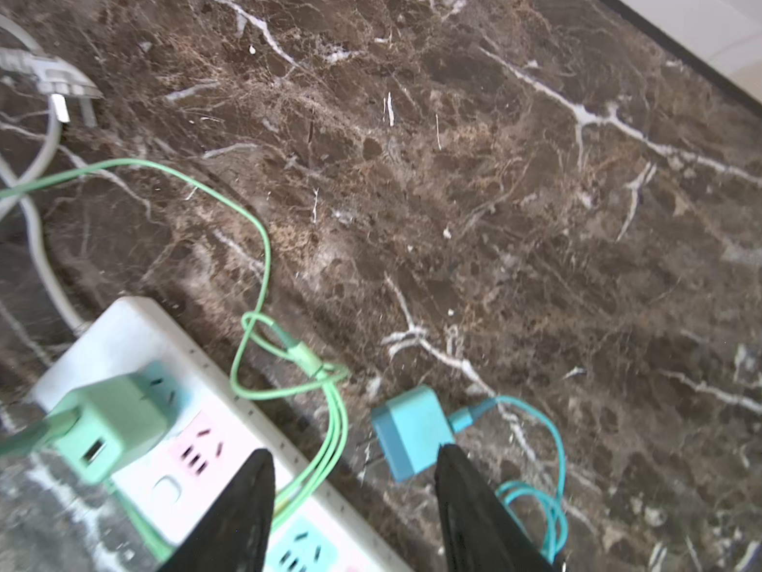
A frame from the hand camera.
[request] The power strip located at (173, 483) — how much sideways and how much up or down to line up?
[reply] Adjust 112 mm to the left and 105 mm down.
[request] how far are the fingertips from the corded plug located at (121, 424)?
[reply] Roughly 135 mm.
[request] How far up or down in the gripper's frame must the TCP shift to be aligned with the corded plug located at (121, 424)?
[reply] The up/down offset of the corded plug located at (121, 424) from the tool axis, in the end effector's frame, is 45 mm down.
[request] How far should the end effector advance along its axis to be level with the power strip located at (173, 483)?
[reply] That'd be 62 mm.
